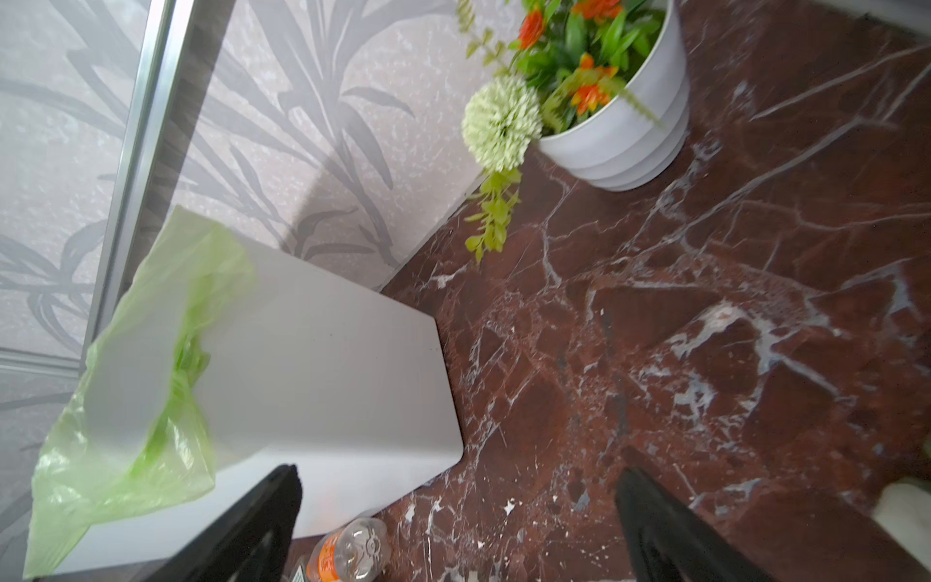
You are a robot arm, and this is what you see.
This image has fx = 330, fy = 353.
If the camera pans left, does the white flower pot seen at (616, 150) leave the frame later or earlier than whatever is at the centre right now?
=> Earlier
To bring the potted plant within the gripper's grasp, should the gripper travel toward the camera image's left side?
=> No
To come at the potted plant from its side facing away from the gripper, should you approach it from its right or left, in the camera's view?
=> Right
